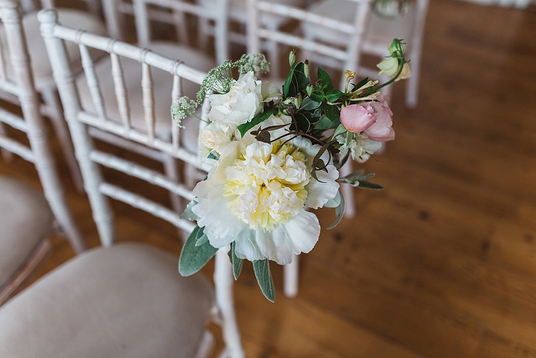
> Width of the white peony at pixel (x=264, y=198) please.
My estimate is 14.6 cm.
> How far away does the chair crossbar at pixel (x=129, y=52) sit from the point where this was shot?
Approximately 85.3 cm.
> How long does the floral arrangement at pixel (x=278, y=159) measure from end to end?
I'd put the floral arrangement at pixel (x=278, y=159) at 34.9 cm.
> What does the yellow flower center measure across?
The yellow flower center: about 8.8 cm.
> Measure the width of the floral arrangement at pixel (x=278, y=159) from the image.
Close to 20.7 cm.
